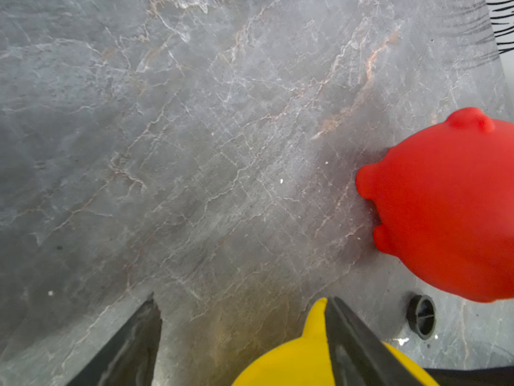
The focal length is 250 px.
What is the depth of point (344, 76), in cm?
21.4
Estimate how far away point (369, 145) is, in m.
0.22
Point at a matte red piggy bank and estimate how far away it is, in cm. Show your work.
Position in the image: (485, 225)
Endpoints: (472, 107), (477, 300)
Apparent size = √((477 - 472)² + (300 - 107)²) = 193 px
Physical size ≈ 11.6 cm
Distance from the camera = focal length · physical size / apparent size = 250 · 11.6 / 193 = 15.0 cm
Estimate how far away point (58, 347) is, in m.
0.11
